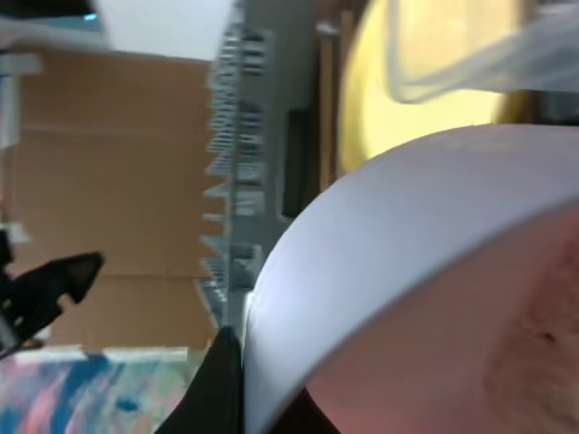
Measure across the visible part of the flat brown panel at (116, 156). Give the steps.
Actual size: about 78.8 cm
Edges: (101, 347), (125, 53)
Apparent size = sqrt((125 - 101)^2 + (347 - 53)^2) = 295 px
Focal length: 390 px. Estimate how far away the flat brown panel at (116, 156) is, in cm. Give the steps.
Depth = focal length * actual size / apparent size = 390 * 78.8 / 295 = 104.2 cm
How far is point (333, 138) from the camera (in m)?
0.430
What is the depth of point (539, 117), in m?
0.181
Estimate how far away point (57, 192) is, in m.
1.011
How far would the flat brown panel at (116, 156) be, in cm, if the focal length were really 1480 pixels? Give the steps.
Depth = focal length * actual size / apparent size = 1480 * 78.8 / 295 = 395.3 cm
